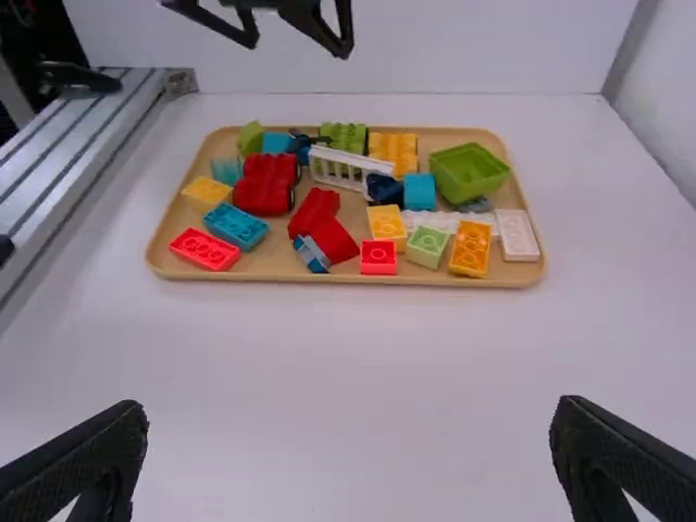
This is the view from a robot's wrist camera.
I'm trying to figure out if the spot at pixel [227, 429] or the spot at pixel [666, 484] is closer to the camera. Which?
Options: the spot at pixel [666, 484] | the spot at pixel [227, 429]
Answer:
the spot at pixel [666, 484]
Estimate how far the spot at pixel [317, 274] lies from the spot at pixel [395, 214] in the physical scene.
Options: 4.0 inches | 2.3 inches
Answer:
4.0 inches
Which sits closer to the camera, the spot at pixel [395, 214] or the spot at pixel [542, 330], in this frame?
Options: the spot at pixel [542, 330] | the spot at pixel [395, 214]
Answer:
the spot at pixel [542, 330]
